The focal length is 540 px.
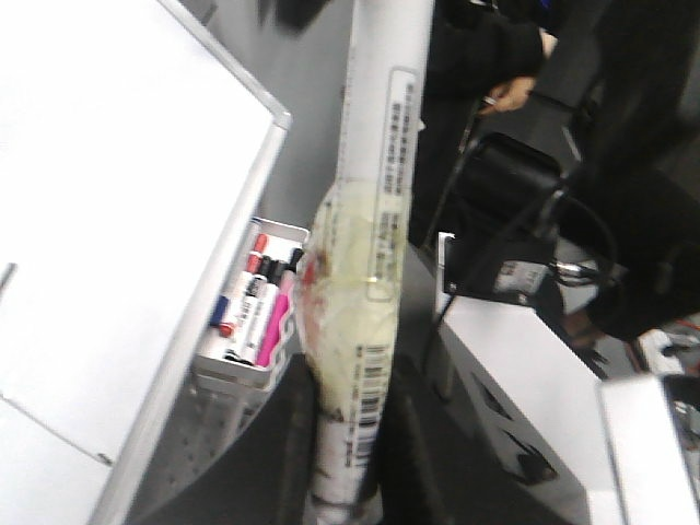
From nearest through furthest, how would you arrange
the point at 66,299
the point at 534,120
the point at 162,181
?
1. the point at 66,299
2. the point at 162,181
3. the point at 534,120

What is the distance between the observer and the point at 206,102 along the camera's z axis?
480mm

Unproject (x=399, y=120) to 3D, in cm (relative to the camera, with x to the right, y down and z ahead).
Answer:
(0.8, -2.0, 9.1)

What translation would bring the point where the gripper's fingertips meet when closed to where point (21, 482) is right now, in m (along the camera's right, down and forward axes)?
(-0.165, 0.089, 0.157)

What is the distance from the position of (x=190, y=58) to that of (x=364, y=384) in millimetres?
451

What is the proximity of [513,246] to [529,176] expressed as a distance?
0.071 metres

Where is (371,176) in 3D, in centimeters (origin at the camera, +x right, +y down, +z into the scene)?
(0.4, -1.1, 9.3)

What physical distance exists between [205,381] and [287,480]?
0.525 m

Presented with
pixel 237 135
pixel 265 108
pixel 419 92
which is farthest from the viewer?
pixel 265 108

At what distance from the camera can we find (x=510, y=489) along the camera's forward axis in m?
0.069

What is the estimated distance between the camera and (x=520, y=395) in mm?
501

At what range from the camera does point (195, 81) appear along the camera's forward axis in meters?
0.479

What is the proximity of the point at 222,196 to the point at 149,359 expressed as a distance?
15.5 cm

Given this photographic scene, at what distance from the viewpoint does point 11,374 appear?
0.287 metres

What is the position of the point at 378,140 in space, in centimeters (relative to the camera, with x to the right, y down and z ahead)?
(0.5, -1.7, 9.1)

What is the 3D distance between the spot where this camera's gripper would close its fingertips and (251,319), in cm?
46.5

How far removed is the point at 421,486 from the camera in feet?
0.228

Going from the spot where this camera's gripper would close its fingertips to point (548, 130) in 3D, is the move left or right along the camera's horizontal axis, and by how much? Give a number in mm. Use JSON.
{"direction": "right", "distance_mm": 163}

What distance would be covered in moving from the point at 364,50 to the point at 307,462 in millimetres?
68

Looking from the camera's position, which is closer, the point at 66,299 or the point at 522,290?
the point at 66,299

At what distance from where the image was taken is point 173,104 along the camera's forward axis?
448mm

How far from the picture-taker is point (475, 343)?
0.523 m

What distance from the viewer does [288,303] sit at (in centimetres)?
59.3

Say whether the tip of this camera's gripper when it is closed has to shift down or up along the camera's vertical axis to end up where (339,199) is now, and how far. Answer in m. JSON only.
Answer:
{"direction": "up", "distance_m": 0.040}

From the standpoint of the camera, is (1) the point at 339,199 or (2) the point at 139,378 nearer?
(1) the point at 339,199
